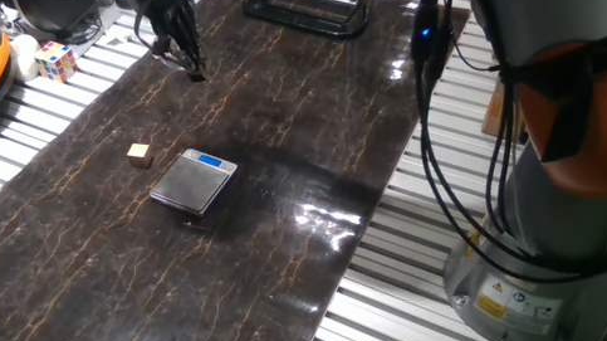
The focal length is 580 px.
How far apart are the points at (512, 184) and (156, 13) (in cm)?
48.8
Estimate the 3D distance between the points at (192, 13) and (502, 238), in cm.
51.3
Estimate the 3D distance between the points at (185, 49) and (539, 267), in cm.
52.9
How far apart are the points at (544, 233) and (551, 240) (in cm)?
1.1
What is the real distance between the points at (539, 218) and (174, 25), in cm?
51.5
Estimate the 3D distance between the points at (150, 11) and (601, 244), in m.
0.607
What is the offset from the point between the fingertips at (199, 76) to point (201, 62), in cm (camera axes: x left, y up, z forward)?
-0.5, 1.8, -1.2
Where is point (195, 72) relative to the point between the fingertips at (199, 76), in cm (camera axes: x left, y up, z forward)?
0.2, 0.1, -2.4
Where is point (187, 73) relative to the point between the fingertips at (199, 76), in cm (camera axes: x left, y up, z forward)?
1.3, -0.1, -2.4
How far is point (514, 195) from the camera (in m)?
0.687
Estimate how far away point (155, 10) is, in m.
0.734
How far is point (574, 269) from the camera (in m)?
0.663
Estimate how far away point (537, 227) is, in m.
0.666
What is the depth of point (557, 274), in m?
0.671
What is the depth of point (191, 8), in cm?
82.0
